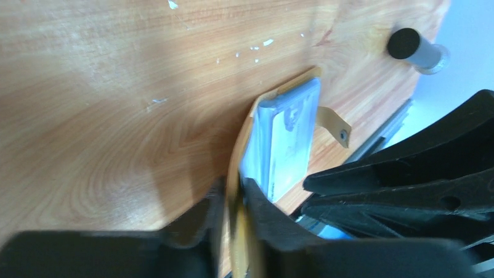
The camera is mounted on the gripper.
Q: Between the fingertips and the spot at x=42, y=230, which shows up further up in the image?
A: The fingertips.
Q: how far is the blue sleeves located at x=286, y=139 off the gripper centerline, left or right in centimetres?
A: 3.7 cm right.
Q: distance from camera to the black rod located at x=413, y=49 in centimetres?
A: About 31.3 cm.
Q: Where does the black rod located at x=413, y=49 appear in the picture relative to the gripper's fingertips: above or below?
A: Above.
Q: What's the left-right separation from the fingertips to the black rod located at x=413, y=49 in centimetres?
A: 20.9 cm right.
